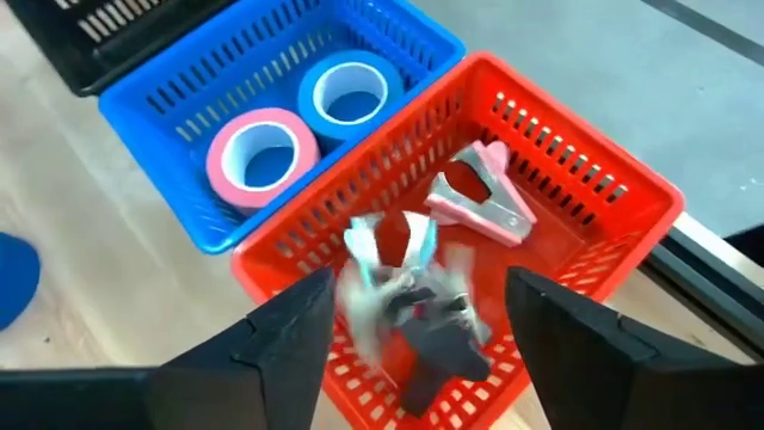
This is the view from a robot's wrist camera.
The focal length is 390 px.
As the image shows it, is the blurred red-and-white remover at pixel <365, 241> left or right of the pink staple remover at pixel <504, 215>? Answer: left
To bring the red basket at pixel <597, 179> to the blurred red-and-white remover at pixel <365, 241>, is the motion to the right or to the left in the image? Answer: left
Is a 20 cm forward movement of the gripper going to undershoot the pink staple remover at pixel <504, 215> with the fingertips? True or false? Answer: false
